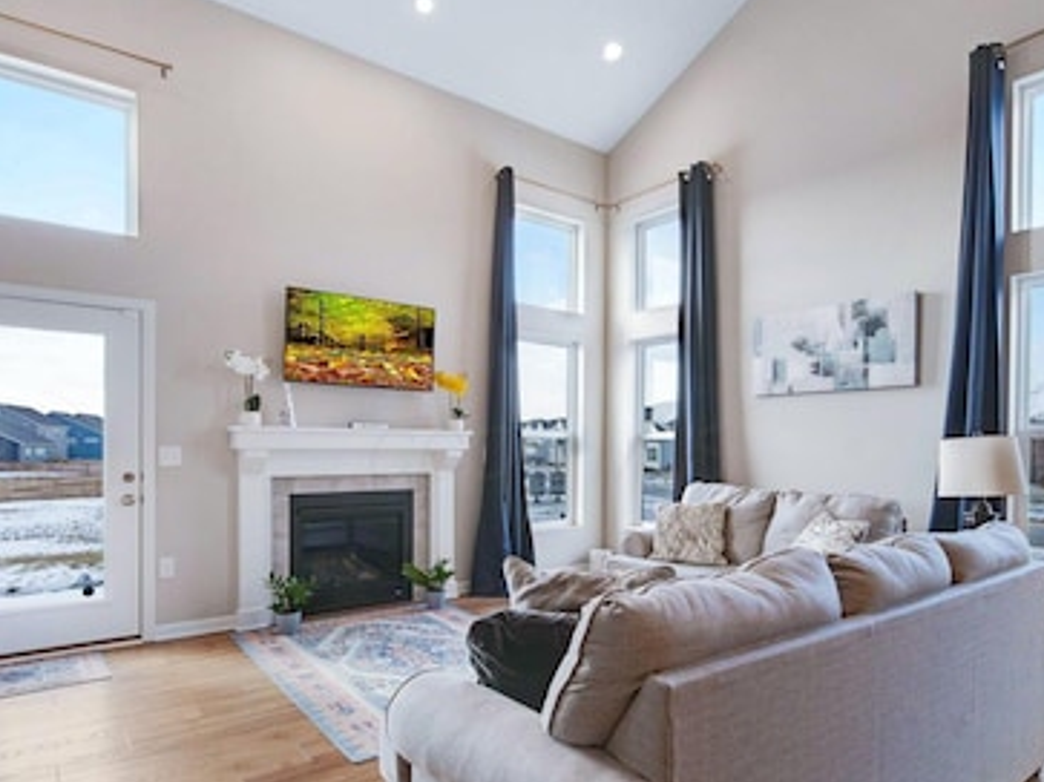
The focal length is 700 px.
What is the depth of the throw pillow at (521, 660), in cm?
160.7
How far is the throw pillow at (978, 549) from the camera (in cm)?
226.6
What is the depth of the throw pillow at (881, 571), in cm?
186.3
